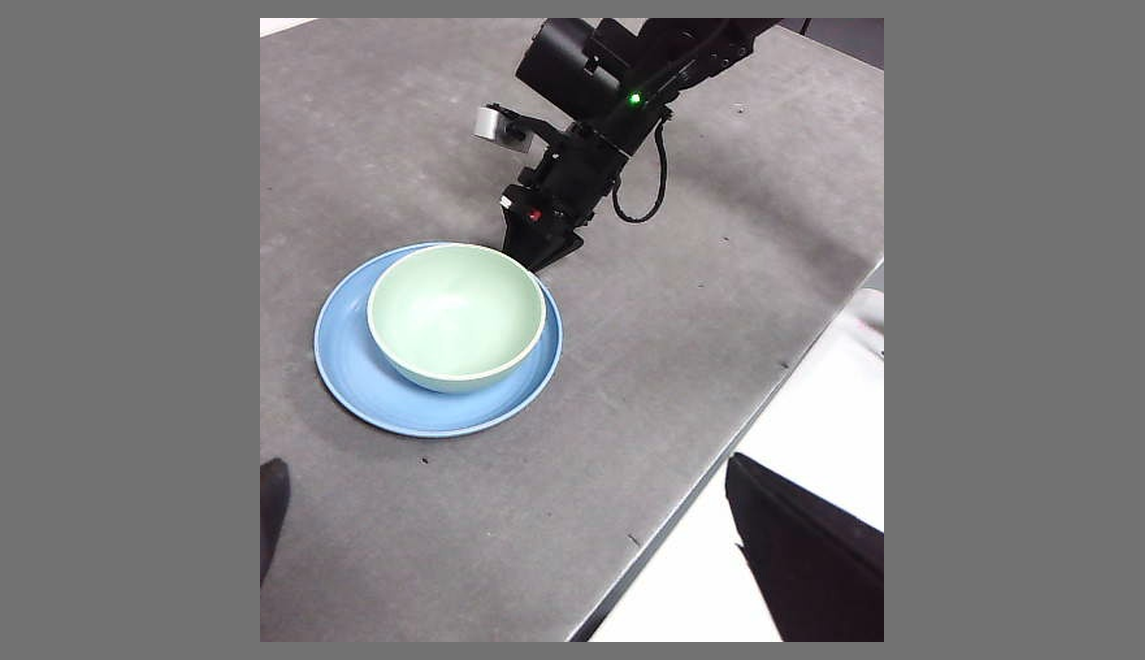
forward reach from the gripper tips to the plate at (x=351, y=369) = 328 millimetres
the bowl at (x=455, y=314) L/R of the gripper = left
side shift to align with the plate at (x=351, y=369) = 129 millimetres to the left
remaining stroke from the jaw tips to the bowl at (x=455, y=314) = 383 millimetres
